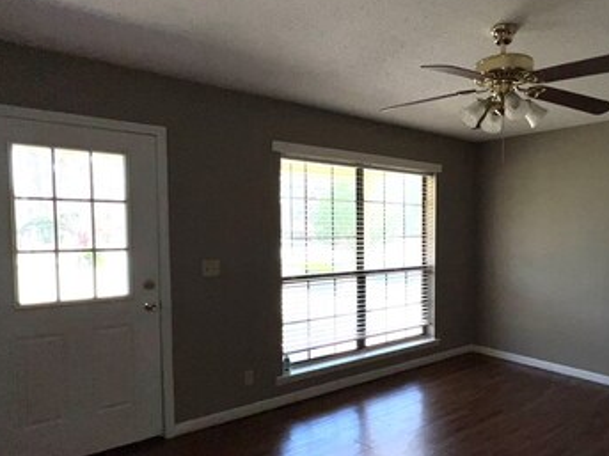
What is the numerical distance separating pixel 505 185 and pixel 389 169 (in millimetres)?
1381

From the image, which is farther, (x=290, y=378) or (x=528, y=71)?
(x=290, y=378)

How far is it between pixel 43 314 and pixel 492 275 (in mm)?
4028

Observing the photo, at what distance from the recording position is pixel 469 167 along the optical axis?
5019 millimetres

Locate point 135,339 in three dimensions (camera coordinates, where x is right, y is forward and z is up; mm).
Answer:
(-1045, 3300, -750)

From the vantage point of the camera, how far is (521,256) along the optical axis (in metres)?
4.53

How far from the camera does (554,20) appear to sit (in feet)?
6.72

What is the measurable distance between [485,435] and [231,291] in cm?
213

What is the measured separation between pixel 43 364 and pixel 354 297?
93.5 inches

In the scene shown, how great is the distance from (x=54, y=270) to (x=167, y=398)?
1.09 meters

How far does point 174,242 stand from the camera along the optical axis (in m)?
3.43

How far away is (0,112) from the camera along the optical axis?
9.72ft

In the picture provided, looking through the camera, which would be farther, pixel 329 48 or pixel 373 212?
pixel 373 212

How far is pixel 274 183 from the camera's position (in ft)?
12.5

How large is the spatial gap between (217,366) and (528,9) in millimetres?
3038

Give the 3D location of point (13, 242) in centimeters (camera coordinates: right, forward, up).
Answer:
(-155, 299, -10)

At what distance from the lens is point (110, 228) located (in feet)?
10.6

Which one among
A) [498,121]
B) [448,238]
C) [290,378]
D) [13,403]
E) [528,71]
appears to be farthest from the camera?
[448,238]

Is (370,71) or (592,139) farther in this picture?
(592,139)

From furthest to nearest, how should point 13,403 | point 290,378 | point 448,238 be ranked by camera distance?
point 448,238
point 290,378
point 13,403

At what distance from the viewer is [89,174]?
3.17 metres

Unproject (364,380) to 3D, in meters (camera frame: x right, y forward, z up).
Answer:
(0.60, 4.21, -1.44)

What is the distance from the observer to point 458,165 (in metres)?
4.93
